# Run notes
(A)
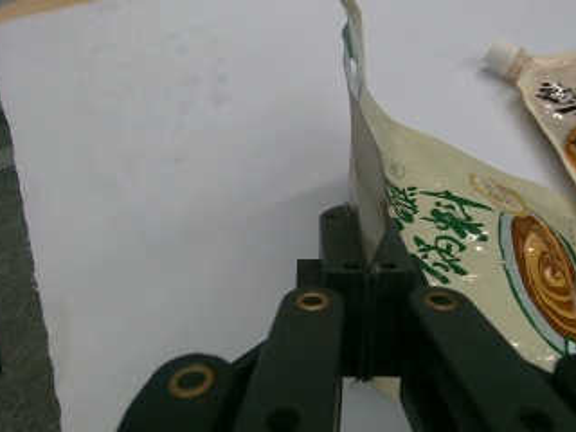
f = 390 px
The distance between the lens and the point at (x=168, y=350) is 6.2 in.
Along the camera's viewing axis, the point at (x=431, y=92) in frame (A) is 9.8 in out.
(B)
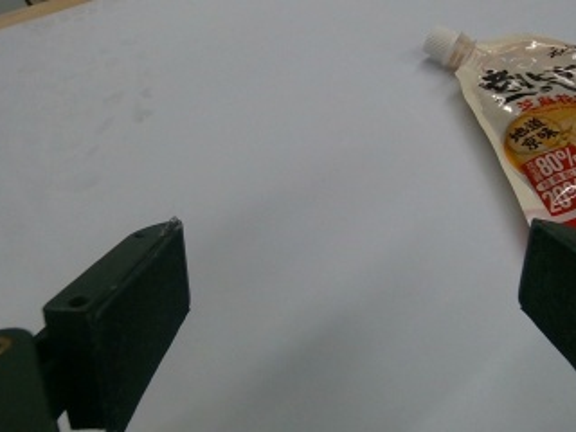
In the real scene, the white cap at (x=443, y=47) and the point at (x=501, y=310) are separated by 6.2 in, point to point.
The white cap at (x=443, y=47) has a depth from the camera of 8.8 in.
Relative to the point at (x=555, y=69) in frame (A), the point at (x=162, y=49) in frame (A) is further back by 1.9 in.
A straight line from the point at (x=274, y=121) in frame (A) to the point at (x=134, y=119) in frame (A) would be 3.4 in long.
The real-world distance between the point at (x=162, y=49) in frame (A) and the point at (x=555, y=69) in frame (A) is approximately 10.8 in.
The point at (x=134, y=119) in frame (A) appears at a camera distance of 9.7 in.
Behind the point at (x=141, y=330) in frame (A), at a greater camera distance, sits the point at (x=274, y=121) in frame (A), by 2.9 in.
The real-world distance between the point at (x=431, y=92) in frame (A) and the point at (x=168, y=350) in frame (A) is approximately 8.4 in.
